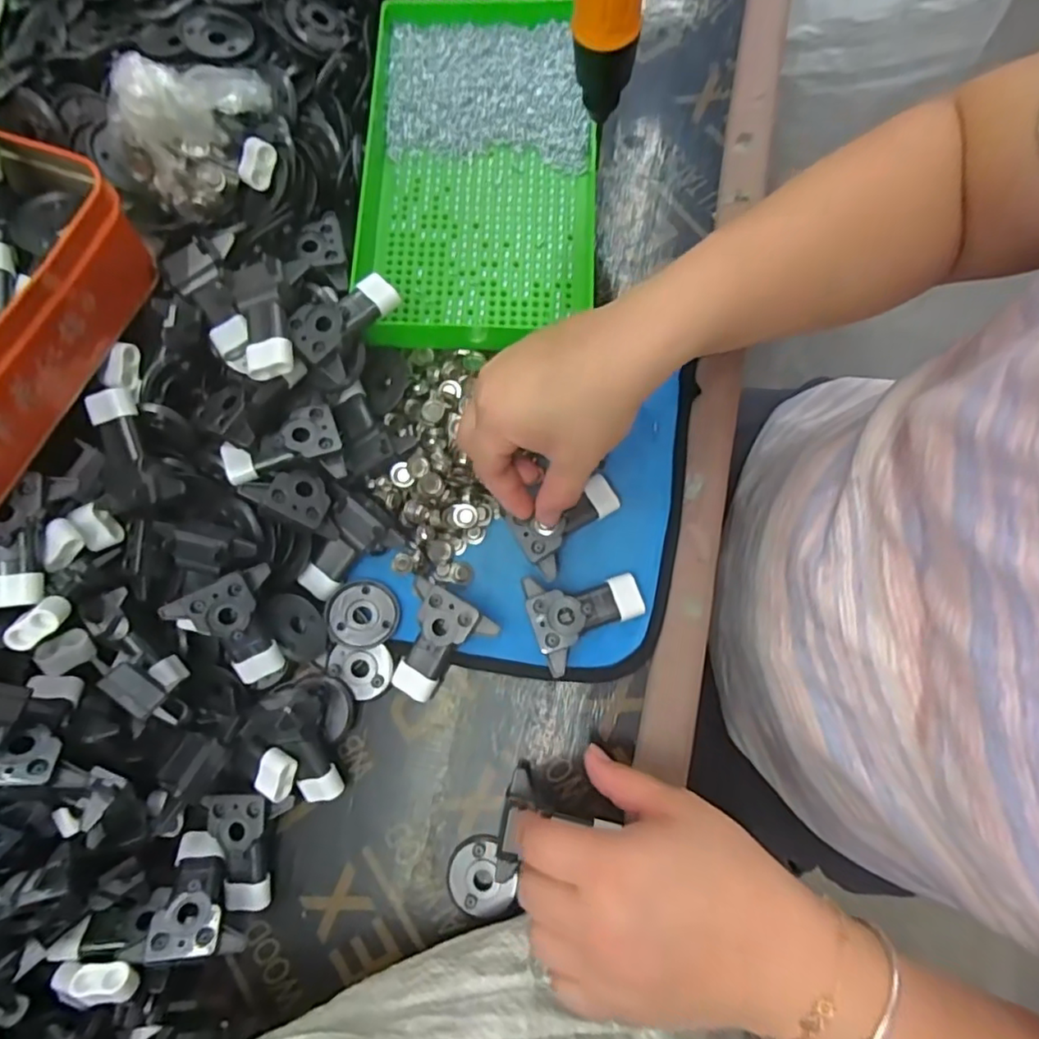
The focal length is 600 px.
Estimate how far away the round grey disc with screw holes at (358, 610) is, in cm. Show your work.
Edges: (325, 614), (400, 614)
Real size ≈ 4.5 cm
Apparent size = 400 - 325 = 75 px
Distance = focal length * real size / apparent size = 600 * 4.5 / 75 = 36.0 cm
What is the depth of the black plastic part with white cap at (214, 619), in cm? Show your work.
Edges: (161, 617), (267, 565)
Real size ≈ 6.7 cm
Apparent size = sqrt((267 - 161)^2 + (617 - 565)^2) = 118 px
Distance = focal length * real size / apparent size = 600 * 6.7 / 118 = 34.1 cm
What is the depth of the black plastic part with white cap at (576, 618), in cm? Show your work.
Edges: (525, 610), (645, 610)
Real size ≈ 6.8 cm
Apparent size = 645 - 525 = 120 px
Distance = focal length * real size / apparent size = 600 * 6.8 / 120 = 34.0 cm
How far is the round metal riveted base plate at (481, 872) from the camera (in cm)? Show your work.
Edges: (481, 834), (481, 920)
Real size ≈ 4.9 cm
Apparent size = 920 - 834 = 86 px
Distance = focal length * real size / apparent size = 600 * 4.9 / 86 = 34.2 cm
